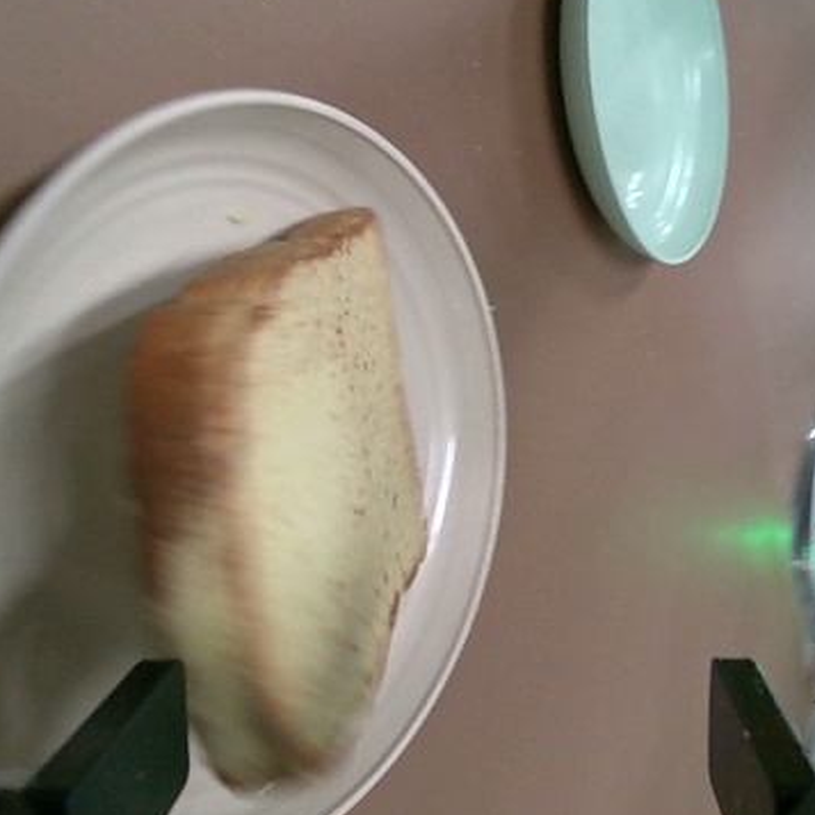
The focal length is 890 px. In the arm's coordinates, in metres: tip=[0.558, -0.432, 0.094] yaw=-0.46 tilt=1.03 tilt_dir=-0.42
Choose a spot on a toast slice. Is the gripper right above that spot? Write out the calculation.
Toast slice: pixel (279, 491)
Spot straight below the gripper: (294, 637)
Offset right in the image: about -0.001 m
Offset up in the image: about 0.031 m
Image right, in the arm's axes = (cos(yaw), sin(yaw)) = (cos(-0.46), sin(-0.46)) = (0.896, -0.444)
Image up, in the arm's axes = (-sin(yaw), cos(yaw)) = (0.444, 0.896)
Move = offset right * image right + offset up * image up = -0.001 * (0.896, -0.444) + 0.031 * (0.444, 0.896) = (0.013, 0.028) m
New position = tip + move = (0.558, -0.432) + (0.013, 0.028) = (0.571, -0.404) m
Length of the move = sqrt(0.013^2 + 0.028^2) = 0.031 m
Lined up (within 0.02 m)? 0.031 >= 0.02, so no
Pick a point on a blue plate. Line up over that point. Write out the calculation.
Blue plate: pixel (644, 65)
Spot straight below the gripper: (294, 637)
Offset right in the image: about 0.348 m
Offset up in the image: about 0.199 m
Image right, in the arm's axes = (cos(yaw), sin(yaw)) = (cos(-0.46), sin(-0.46)) = (0.896, -0.444)
Image up, in the arm's axes = (-sin(yaw), cos(yaw)) = (0.444, 0.896)
Move = offset right * image right + offset up * image up = 0.348 * (0.896, -0.444) + 0.199 * (0.444, 0.896) = (0.400, 0.024) m
New position = tip + move = (0.558, -0.432) + (0.400, 0.024) = (0.958, -0.408) m
Length of the move = sqrt(0.400^2 + 0.024^2) = 0.401 m
Lined up before the move (within 0.02 m)? 0.401 >= 0.02, so no
